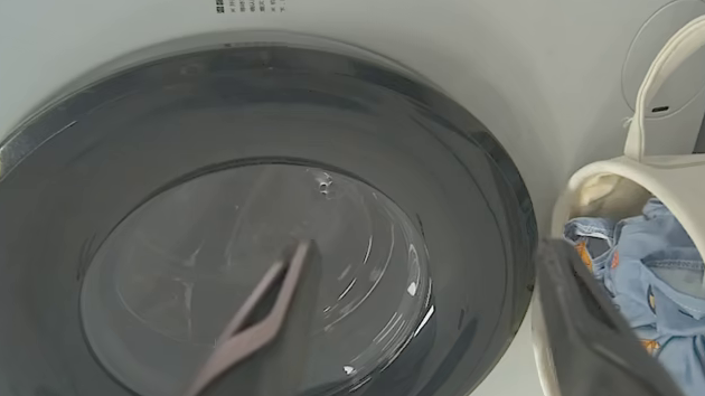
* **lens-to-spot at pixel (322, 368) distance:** 568 millimetres
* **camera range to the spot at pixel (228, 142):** 379 millimetres
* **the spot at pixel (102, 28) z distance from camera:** 354 millimetres
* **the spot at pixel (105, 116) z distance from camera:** 341 millimetres
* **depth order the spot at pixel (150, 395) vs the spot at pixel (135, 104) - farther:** The spot at pixel (150, 395)
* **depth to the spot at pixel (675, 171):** 355 millimetres
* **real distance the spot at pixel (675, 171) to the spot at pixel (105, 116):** 366 millimetres
